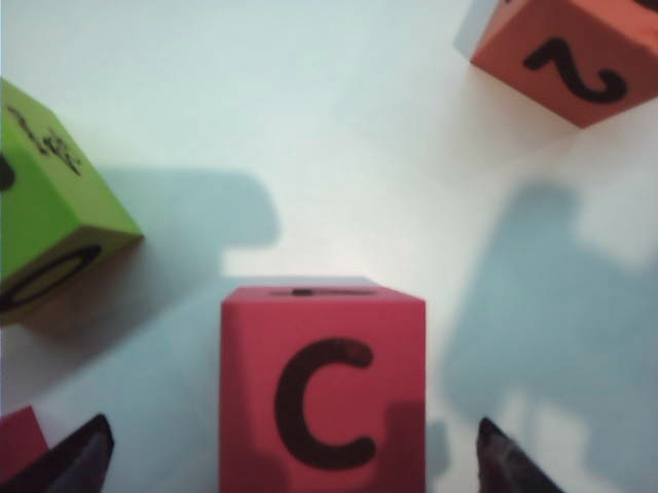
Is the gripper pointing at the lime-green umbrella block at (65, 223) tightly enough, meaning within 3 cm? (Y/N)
N

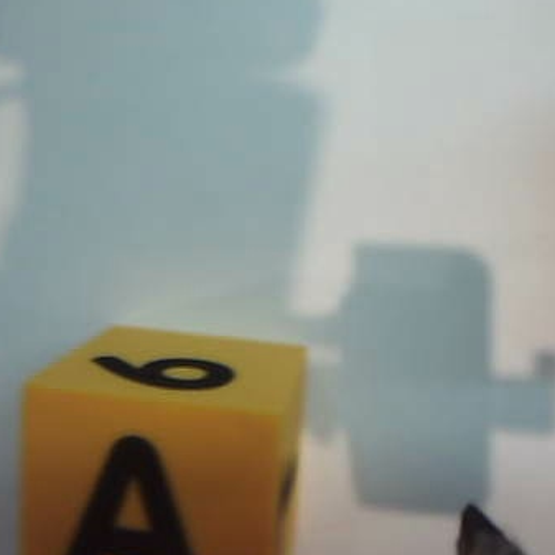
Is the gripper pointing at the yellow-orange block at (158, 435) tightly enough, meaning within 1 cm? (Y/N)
N

